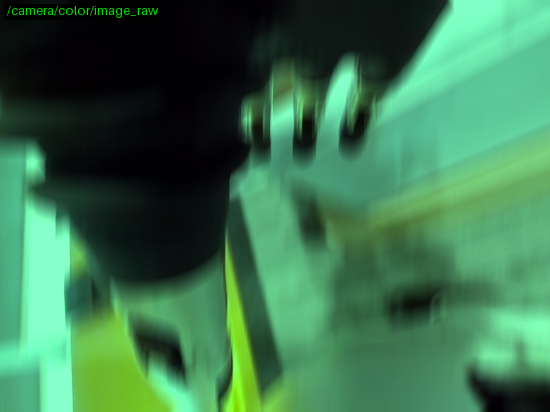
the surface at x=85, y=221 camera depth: 6.2 centimeters.
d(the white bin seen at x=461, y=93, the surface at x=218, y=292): 21.2 centimeters.
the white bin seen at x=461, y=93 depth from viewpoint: 20.9 centimeters.
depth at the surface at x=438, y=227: 57.3 centimeters.
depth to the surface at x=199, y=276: 8.0 centimeters.
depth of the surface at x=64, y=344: 96.1 centimeters.
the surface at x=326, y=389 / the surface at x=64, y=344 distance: 122.2 centimeters.
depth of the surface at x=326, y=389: 8.6 centimeters.
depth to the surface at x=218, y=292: 9.2 centimeters.
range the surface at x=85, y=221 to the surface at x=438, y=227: 61.9 centimeters.
